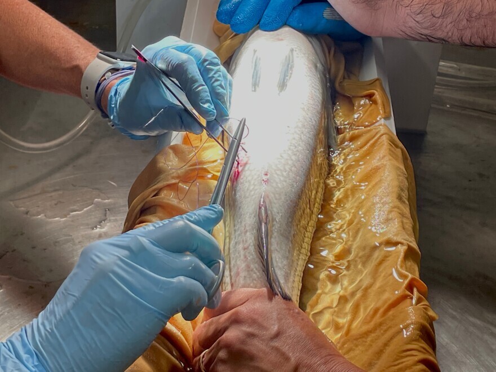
Query: distance from camera to the hemostat forceps at (224, 185)? Roughly is fine. Write numbers in words.
Result: Twenty-six inches.
Query: The spot at pixel (442, 226) farther than the spot at pixel (207, 212) by? Roughly is fine. Write numbers in words.
Result: Twelve inches.
Query: The blue nitrile glove at (156, 98) closer than 40 inches to the lens? Return a boolean.
Result: True
Query: Need to know if the spot at pixel (116, 63) is further from the camera than the spot at pixel (36, 195). Return a boolean.
Result: False
Query: How far apart, point to point, are the blue nitrile glove at (156, 98) and the hemostat forceps at (224, 185)? Roughly is fine. Write numbers in words.
Result: Five inches.
